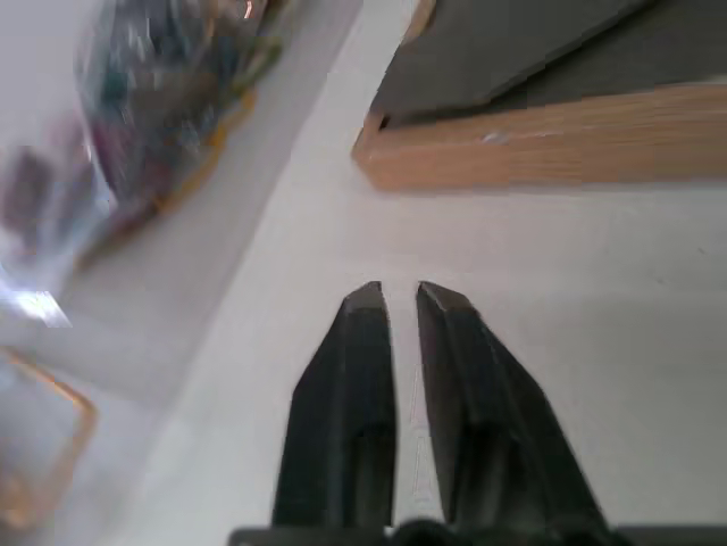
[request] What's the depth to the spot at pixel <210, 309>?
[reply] Roughly 23.9 centimetres from the viewpoint.
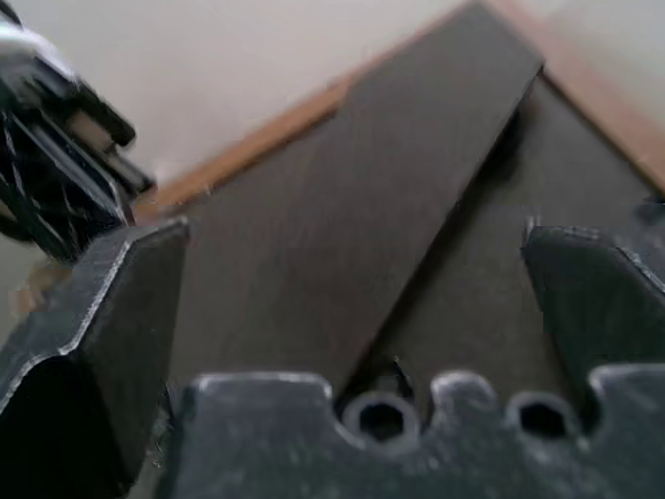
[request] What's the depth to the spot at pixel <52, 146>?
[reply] Roughly 15.3 centimetres from the viewpoint.
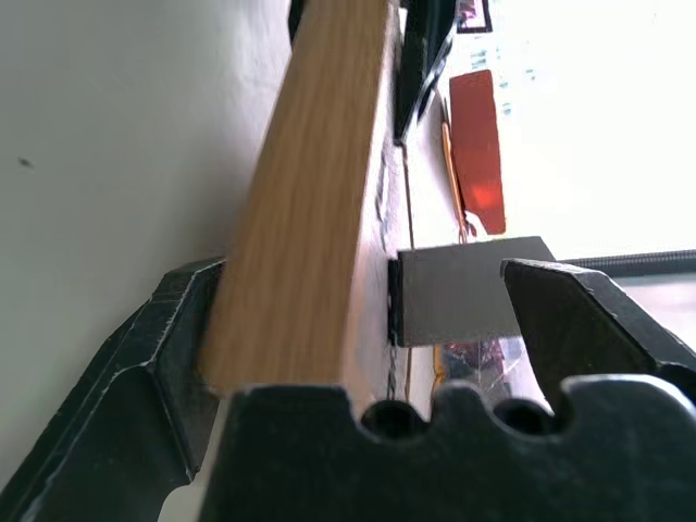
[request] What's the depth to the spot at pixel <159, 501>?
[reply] Roughly 6.7 centimetres from the viewpoint.
